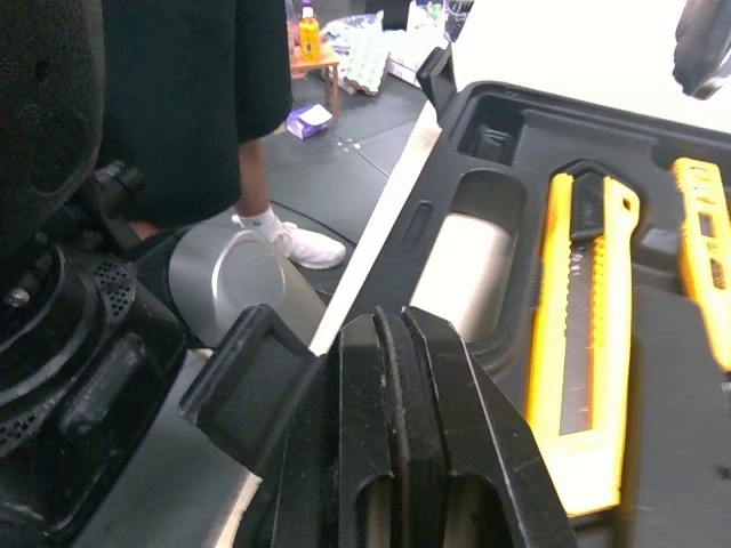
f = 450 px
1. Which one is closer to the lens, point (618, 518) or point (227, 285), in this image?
Point (618, 518).
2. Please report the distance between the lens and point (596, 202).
16.7 centimetres.
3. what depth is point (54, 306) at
19.6 centimetres.
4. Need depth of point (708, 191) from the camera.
18.0 centimetres.
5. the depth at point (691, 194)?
17.8 centimetres.
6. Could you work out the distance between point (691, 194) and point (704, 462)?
11.6 centimetres.
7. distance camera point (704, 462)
10.9 centimetres.
